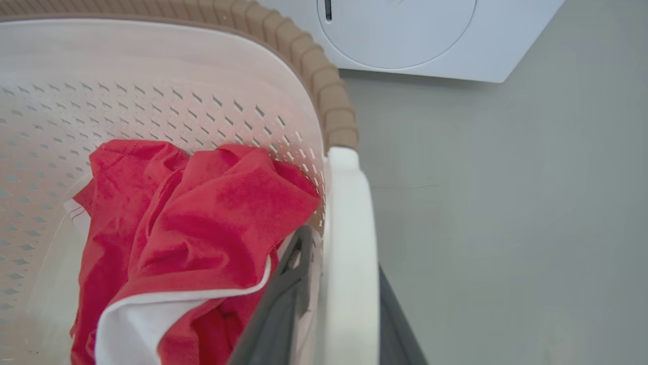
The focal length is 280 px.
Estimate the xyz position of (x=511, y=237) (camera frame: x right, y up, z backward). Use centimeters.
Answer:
(13.0, -3.8, -18.9)

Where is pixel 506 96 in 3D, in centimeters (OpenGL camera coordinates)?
(14.7, 7.0, -22.9)

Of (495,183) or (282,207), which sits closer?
(282,207)

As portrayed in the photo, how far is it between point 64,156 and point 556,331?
1.251 feet

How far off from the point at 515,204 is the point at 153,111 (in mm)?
256

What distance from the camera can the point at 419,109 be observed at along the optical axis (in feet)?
0.779

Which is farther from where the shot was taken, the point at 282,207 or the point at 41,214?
the point at 41,214

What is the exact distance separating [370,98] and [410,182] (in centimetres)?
8.3

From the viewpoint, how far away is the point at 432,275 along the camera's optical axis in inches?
7.40

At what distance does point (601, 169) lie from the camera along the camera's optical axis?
198 mm

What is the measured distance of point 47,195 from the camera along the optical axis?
222 millimetres

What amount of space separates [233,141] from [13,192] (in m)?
0.188

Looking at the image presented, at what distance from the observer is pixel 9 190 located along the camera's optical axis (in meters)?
0.203

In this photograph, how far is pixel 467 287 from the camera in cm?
18.2

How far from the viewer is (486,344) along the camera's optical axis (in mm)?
167

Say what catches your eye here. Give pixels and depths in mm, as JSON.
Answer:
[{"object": "white washing machine", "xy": [403, 26], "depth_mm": 215}]

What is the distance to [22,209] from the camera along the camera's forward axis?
0.689 feet
